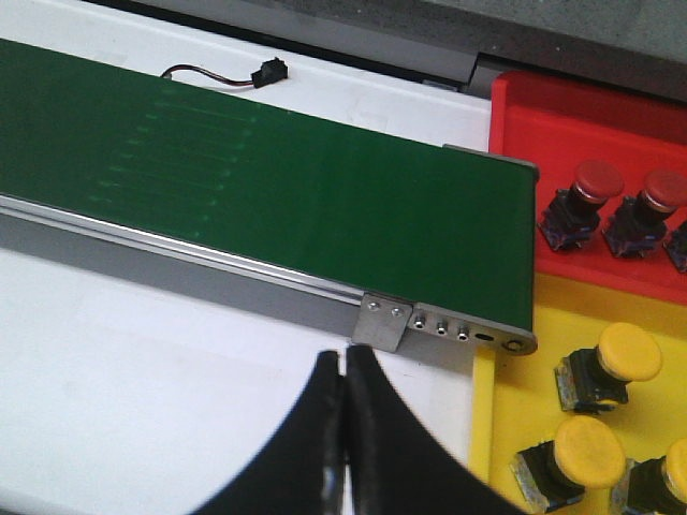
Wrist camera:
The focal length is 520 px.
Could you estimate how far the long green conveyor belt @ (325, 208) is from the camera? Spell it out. thirty-eight centimetres
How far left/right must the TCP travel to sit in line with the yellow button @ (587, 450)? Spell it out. right: thirteen centimetres
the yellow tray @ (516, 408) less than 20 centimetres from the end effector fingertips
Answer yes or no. no
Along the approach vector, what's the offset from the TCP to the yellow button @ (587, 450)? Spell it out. thirteen centimetres
